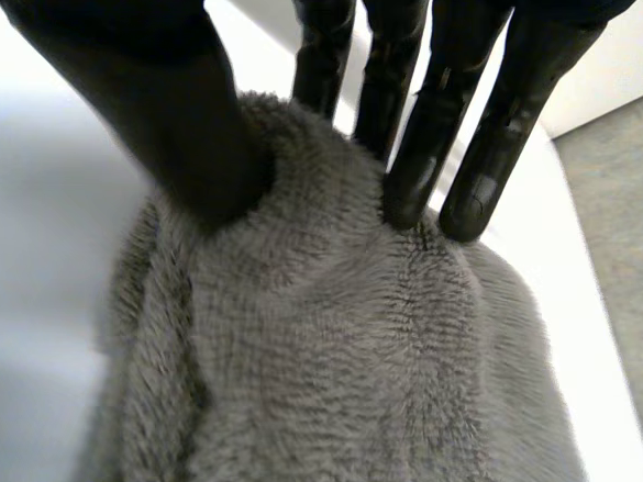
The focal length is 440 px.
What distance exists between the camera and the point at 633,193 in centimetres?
68.9

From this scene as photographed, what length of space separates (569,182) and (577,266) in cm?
25.0

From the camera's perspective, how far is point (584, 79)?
0.713 meters

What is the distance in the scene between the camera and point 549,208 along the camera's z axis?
1.938ft

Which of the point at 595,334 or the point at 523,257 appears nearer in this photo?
the point at 523,257

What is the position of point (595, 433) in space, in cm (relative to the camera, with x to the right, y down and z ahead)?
(26.0, 18.3, 40.2)

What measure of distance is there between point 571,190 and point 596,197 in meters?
0.046

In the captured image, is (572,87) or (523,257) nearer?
(523,257)

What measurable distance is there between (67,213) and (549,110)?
825mm

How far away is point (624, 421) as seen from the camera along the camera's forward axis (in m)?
0.503

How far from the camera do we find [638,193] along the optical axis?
68.4 centimetres

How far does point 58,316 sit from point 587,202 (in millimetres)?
817

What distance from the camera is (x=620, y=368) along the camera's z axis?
0.585 meters

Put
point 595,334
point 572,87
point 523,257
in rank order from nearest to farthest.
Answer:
1. point 523,257
2. point 595,334
3. point 572,87

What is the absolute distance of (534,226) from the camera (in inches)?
19.51

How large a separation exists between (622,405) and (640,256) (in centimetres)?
24.3

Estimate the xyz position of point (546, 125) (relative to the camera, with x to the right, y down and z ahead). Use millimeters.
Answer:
(419, -215, 797)

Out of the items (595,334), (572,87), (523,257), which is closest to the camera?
(523,257)

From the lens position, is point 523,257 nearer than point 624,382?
Yes

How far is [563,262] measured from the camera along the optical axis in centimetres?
54.0

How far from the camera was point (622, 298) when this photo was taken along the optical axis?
63.6 cm

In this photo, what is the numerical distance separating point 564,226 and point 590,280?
0.091m

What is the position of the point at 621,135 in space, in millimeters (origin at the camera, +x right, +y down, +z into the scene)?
(525, -185, 746)
